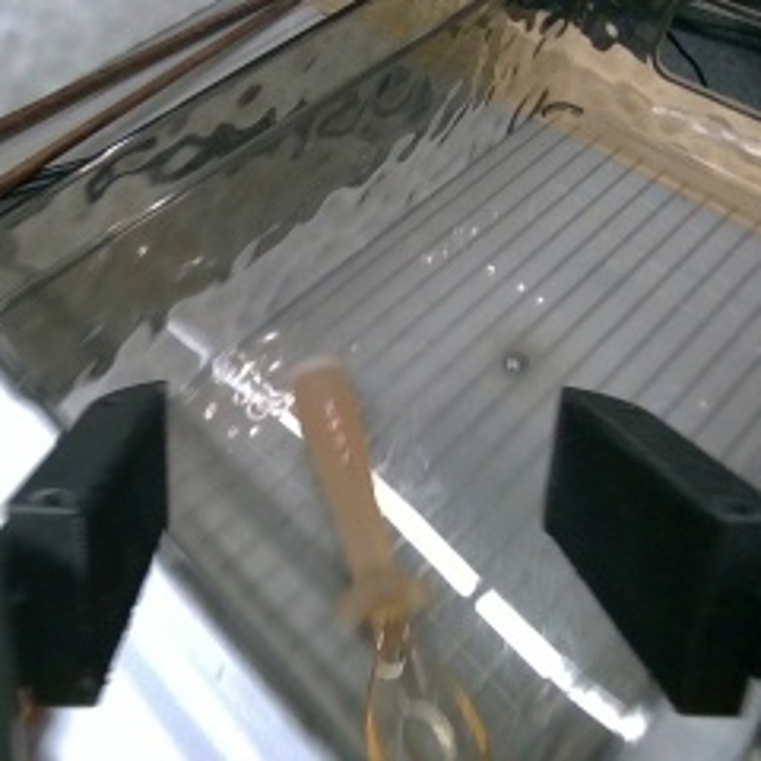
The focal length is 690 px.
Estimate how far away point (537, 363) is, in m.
0.232
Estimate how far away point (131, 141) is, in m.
0.195
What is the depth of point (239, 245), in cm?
24.7
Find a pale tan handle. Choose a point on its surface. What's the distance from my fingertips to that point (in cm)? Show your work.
Where the fingertips would meet: pixel (345, 421), depth ~ 11.2 cm
Pale tan handle: pixel (388, 594), depth ~ 19.6 cm
Ahead = object depth - fingertip depth = 19.6 - 11.2 = 8.4 cm
Right of the fingertips ~ 1.9 cm
Down from the fingertips ~ 5.4 cm
Total distance = sqrt(ahead**2 + right**2 + down**2) = sqrt(8.4**2 + 1.9**2 + 5.4**2) = 10.2 cm
